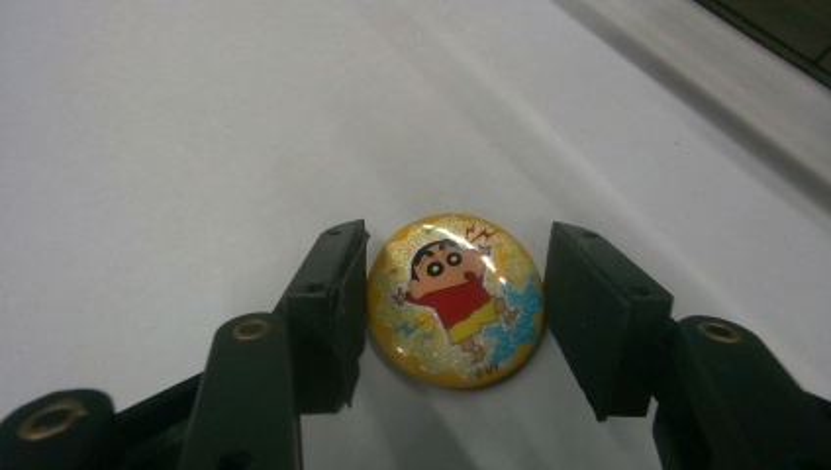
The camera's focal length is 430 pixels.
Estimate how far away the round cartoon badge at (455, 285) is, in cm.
9.2
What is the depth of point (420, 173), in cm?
12.8
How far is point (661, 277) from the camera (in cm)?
11.5
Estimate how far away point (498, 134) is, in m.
0.136
